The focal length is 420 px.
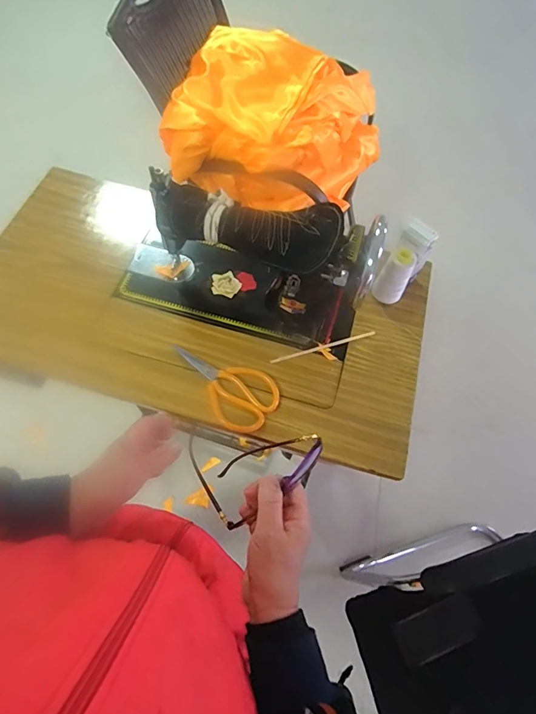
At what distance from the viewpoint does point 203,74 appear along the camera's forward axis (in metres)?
1.030

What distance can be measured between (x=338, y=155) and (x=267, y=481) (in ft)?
3.433

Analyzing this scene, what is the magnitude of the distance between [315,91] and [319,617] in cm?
144.4

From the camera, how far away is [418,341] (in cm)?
70.2

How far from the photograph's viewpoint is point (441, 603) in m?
0.785

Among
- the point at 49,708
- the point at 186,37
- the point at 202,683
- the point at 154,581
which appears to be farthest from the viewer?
the point at 186,37

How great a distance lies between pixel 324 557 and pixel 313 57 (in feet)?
4.577

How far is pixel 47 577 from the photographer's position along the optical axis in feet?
0.733

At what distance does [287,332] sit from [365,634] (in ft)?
1.990

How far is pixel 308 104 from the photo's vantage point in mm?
1044

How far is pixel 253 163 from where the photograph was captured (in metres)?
1.038

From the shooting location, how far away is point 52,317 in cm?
73.0

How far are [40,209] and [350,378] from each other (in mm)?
660

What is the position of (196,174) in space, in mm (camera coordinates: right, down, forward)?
(-191, -486, 1107)

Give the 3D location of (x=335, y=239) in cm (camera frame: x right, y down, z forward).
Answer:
(9.1, -15.8, 56.2)

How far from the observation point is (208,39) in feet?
3.618

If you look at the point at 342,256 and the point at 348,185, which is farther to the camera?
the point at 348,185

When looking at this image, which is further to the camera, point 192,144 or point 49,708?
point 192,144

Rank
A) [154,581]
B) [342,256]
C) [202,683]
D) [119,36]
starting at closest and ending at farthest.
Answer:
[202,683]
[154,581]
[342,256]
[119,36]

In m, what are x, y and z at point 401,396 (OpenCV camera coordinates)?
(0.211, 0.062, 0.660)

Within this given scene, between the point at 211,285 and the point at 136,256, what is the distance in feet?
0.495

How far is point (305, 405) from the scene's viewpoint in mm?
656

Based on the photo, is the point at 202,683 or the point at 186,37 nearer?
the point at 202,683
